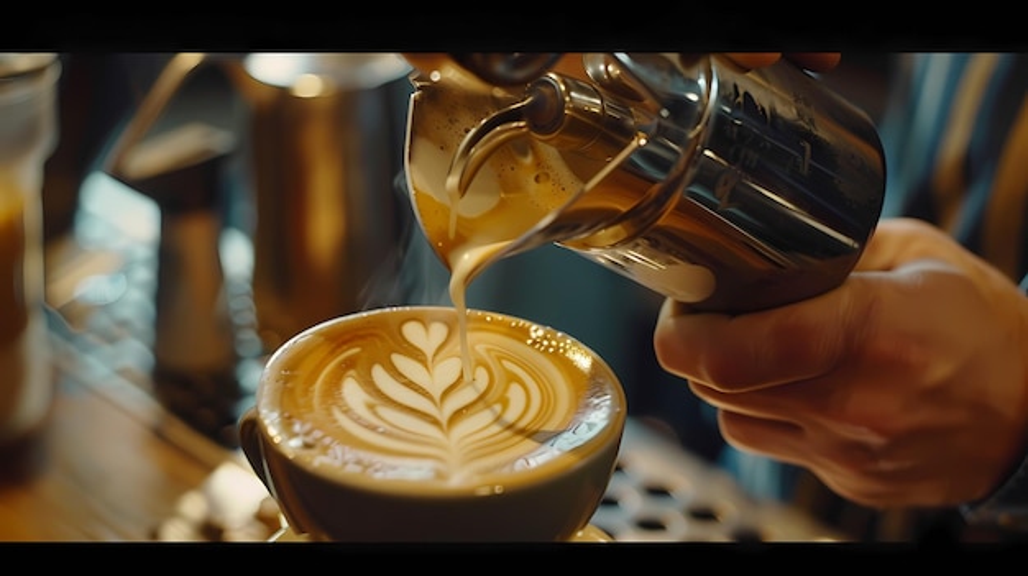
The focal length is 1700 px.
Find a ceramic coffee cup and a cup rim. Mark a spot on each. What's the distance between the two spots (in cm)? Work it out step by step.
Ceramic coffee cup: at (434, 427), depth ≈ 44.1 cm
Cup rim: at (483, 478), depth ≈ 41.3 cm
Difference in the image plane ≈ 1.7 cm
Depth difference = 44.1 - 41.3 = 2.8 cm
Total distance = √(difference in the image plane² + depth difference²) = √(1.7² + 2.8²) = 3.3 cm
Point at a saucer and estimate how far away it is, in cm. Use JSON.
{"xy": [580, 535], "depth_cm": 47.8}
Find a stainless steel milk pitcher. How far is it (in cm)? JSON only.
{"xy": [680, 171], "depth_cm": 41.2}
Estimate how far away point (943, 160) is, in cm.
67.5
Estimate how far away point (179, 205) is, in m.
0.598
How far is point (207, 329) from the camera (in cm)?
60.6
